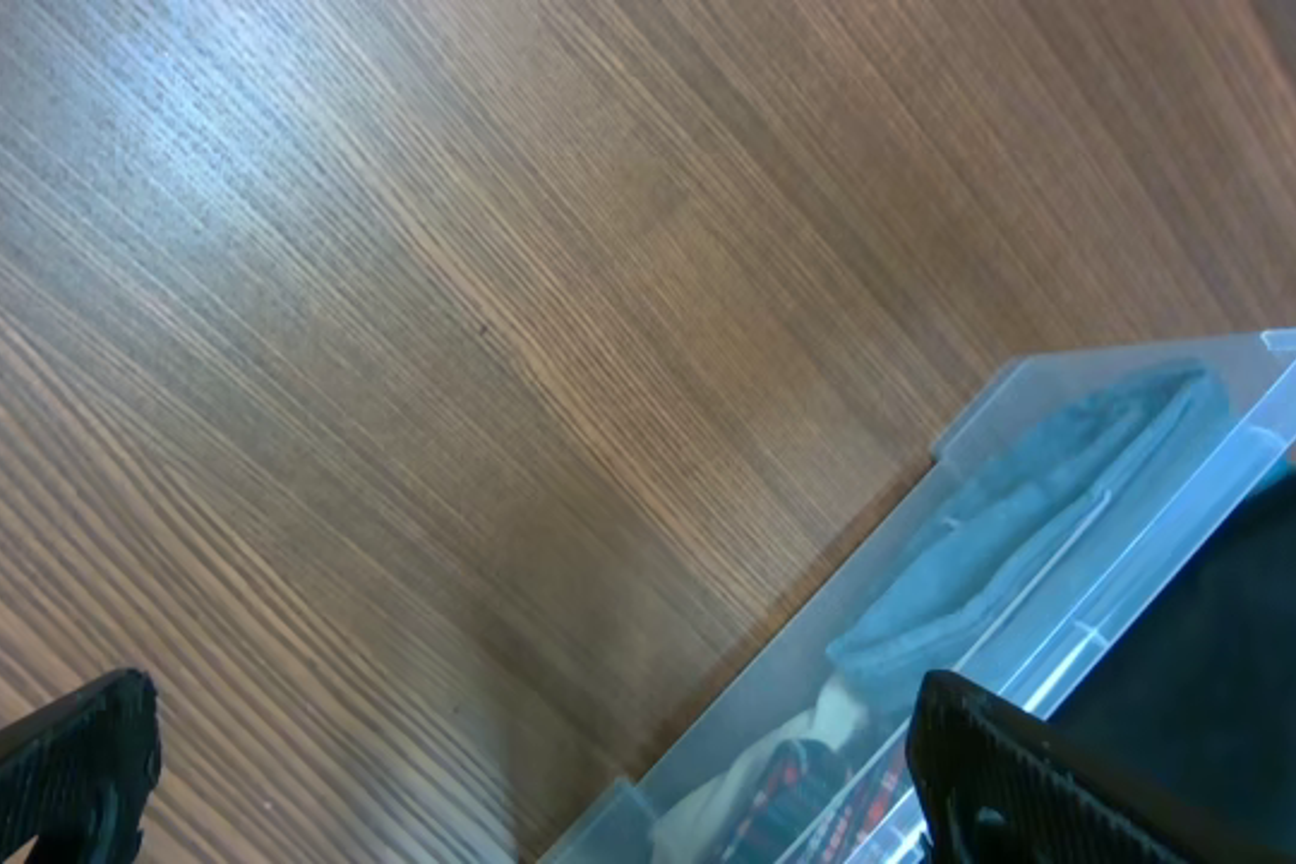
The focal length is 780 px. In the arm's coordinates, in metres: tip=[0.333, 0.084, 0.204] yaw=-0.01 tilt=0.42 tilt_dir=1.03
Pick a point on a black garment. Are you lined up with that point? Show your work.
Black garment: at (1186, 706)
Where the gripper would land: (414, 466)
Gap right in the picture ≈ 0.249 m
Gap up in the picture ≈ -0.072 m
Picture right, in the arm's axes = (cos(yaw), sin(yaw)) = (cos(-0.01), sin(-0.01)) = (1.000, -0.010)
Picture up, in the arm's axes = (-sin(yaw), cos(yaw)) = (0.010, 1.000)
Move = gap right × picture right + gap up × picture up = 0.249 × (1.000, -0.010) + (-0.072) × (0.010, 1.000) = (0.248, -0.074) m
New position = tip + move = (0.333, 0.084) + (0.248, -0.074) = (0.581, 0.010) m
Distance to move = √(0.248² + (-0.074)²) = 0.259 m
Lined up (within 0.02 m)? 0.259 ≥ 0.02, so no
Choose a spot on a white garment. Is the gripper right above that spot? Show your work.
White garment: at (834, 721)
Where the gripper would land: (414, 466)
Gap right in the picture ≈ 0.144 m
Gap up in the picture ≈ -0.087 m
Picture right, in the arm's axes = (cos(yaw), sin(yaw)) = (cos(-0.01), sin(-0.01)) = (1.000, -0.010)
Picture up, in the arm's axes = (-sin(yaw), cos(yaw)) = (0.010, 1.000)
Move = gap right × picture right + gap up × picture up = 0.144 × (1.000, -0.010) + (-0.087) × (0.010, 1.000) = (0.143, -0.088) m
New position = tip + move = (0.333, 0.084) + (0.143, -0.088) = (0.476, -0.004) m
Distance to move = √(0.143² + (-0.088)²) = 0.168 m
Lined up (within 0.02 m)? 0.168 ≥ 0.02, so no
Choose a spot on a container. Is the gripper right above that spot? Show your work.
Container: at (1131, 536)
Where the gripper would land: (414, 466)
Gap right in the picture ≈ 0.198 m
Gap up in the picture ≈ -0.007 m
Picture right, in the arm's axes = (cos(yaw), sin(yaw)) = (cos(-0.01), sin(-0.01)) = (1.000, -0.010)
Picture up, in the arm's axes = (-sin(yaw), cos(yaw)) = (0.010, 1.000)
Move = gap right × picture right + gap up × picture up = 0.198 × (1.000, -0.010) + (-0.007) × (0.010, 1.000) = (0.198, -0.009) m
New position = tip + move = (0.333, 0.084) + (0.198, -0.009) = (0.531, 0.075) m
Distance to move = √(0.198² + (-0.009)²) = 0.198 m
Lined up (within 0.02 m)? 0.198 ≥ 0.02, so no
